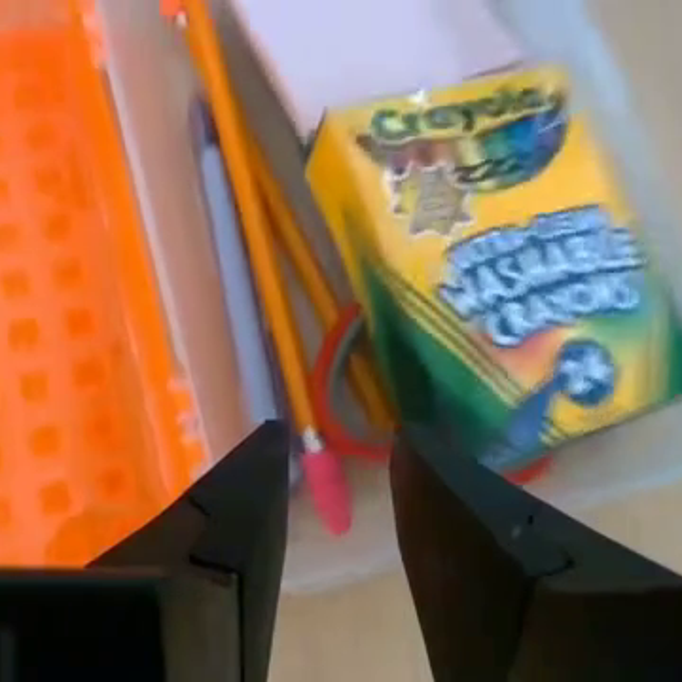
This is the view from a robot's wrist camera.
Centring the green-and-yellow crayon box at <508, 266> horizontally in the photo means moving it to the left.
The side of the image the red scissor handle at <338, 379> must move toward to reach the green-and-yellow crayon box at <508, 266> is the right.
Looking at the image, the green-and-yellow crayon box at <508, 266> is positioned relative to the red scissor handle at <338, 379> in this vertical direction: up.
